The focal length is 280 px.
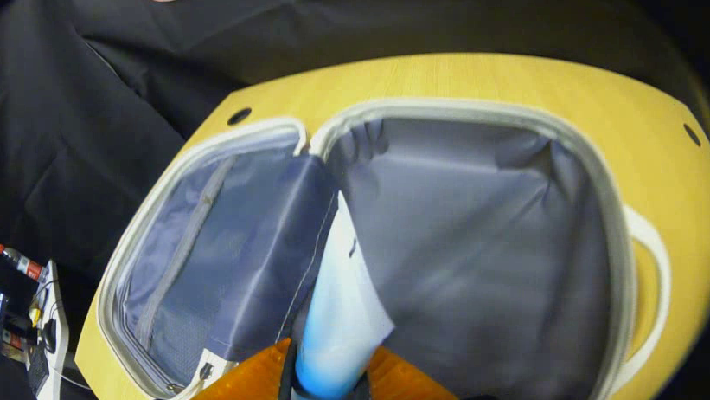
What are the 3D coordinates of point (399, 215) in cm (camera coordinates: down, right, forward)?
(1.3, 3.6, 21.5)

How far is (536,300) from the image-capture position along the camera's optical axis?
143 mm

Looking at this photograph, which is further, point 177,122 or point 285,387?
point 177,122

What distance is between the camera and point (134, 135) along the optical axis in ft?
1.783

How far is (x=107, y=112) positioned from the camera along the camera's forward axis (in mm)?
459

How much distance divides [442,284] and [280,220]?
0.389 ft

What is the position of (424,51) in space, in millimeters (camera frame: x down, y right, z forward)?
(-289, 124, 396)

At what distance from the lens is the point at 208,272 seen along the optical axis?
0.644 feet

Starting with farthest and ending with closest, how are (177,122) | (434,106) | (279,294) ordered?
1. (177,122)
2. (434,106)
3. (279,294)

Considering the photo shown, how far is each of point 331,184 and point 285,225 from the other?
0.178 feet

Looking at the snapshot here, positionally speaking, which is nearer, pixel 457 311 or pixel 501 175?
pixel 457 311

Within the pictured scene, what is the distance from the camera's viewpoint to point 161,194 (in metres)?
0.267

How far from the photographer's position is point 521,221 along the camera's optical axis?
0.596 feet

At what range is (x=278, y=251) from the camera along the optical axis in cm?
15.6

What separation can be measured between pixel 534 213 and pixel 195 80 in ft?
2.328

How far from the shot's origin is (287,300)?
15.2cm

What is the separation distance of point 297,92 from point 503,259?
1.397ft

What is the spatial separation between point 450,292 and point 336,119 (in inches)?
6.74

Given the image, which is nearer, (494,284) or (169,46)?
(494,284)

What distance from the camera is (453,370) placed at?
13.2 centimetres

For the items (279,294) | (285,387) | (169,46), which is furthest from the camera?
(169,46)

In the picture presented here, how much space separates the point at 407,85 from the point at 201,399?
420 mm

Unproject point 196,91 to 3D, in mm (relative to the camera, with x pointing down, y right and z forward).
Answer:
(-323, -385, 558)
